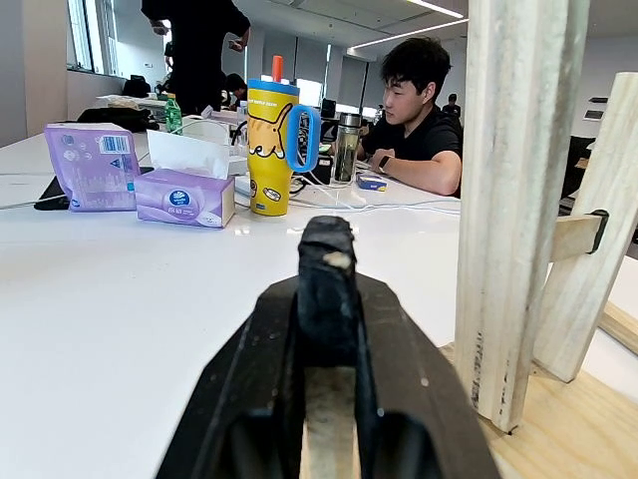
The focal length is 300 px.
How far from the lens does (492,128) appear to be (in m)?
0.12

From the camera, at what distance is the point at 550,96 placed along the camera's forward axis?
0.10 meters

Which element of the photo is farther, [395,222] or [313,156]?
[395,222]

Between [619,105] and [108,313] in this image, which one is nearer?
[619,105]

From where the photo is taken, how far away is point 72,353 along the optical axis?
0.700 feet

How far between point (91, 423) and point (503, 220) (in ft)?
0.79

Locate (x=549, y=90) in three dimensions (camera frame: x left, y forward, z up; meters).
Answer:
(-0.077, 0.104, 0.059)

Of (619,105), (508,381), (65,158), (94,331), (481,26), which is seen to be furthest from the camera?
(65,158)

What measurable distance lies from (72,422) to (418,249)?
44.4 centimetres

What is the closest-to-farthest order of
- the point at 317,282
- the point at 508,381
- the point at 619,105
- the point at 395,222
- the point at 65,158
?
the point at 317,282 → the point at 508,381 → the point at 619,105 → the point at 65,158 → the point at 395,222

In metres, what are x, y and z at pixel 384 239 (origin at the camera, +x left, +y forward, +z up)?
(-0.099, 0.508, 0.036)

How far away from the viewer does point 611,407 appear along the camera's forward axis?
203 millimetres

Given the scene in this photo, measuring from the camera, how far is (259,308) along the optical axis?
0.247 feet

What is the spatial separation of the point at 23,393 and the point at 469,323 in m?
0.27

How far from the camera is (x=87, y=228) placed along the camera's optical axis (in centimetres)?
40.1

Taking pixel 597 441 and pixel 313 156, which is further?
pixel 313 156

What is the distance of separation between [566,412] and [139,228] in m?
0.50

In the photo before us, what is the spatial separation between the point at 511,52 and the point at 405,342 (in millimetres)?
113

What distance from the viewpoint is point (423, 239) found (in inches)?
21.00

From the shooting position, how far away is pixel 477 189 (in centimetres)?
13.3

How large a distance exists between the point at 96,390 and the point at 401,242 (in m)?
0.43

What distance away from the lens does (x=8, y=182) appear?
1.696 ft

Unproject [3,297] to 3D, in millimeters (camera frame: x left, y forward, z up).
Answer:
(276, 254, -31)
